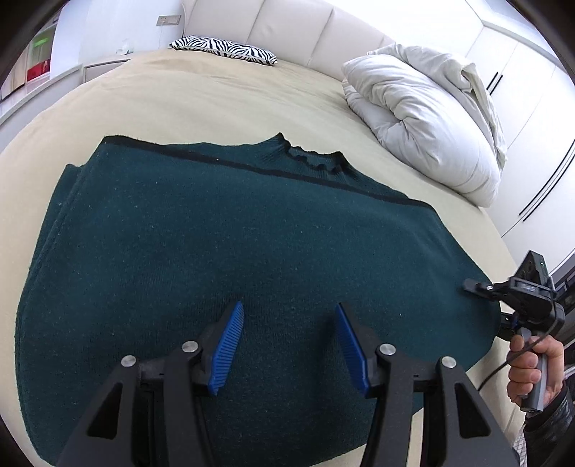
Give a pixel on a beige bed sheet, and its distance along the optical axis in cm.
(215, 104), 27.4cm
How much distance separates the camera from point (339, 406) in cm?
9.2
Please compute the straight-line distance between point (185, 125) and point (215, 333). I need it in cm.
24.0
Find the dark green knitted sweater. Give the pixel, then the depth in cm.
(230, 259), 12.8cm
